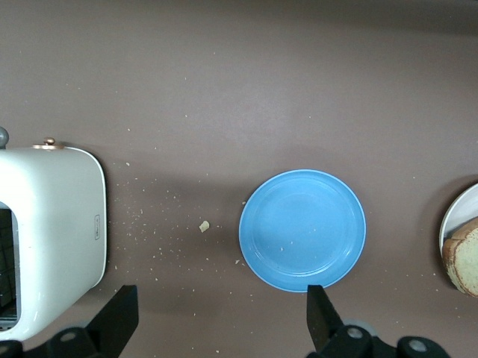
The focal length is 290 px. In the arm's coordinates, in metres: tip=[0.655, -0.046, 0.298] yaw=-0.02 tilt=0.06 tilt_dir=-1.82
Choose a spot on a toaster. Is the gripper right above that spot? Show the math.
Toaster: pixel (45, 232)
Where the gripper would land: (237, 193)
Gap right in the picture ≈ -0.210 m
Gap up in the picture ≈ -0.012 m
Picture right, in the arm's axes = (cos(yaw), sin(yaw)) = (cos(-0.02), sin(-0.02)) = (1.000, -0.020)
Picture up, in the arm's axes = (-sin(yaw), cos(yaw)) = (0.020, 1.000)
Move = gap right · picture right + gap up · picture up = -0.210 · (1.000, -0.020) + (-0.012) · (0.020, 1.000) = (-0.210, -0.008) m
Target = tip + move = (0.655, -0.046) + (-0.210, -0.008) = (0.445, -0.054) m
Distance to move = √((-0.210)² + (-0.008)²) = 0.210 m
Lined up (within 0.02 m)? 0.210 ≥ 0.02, so no
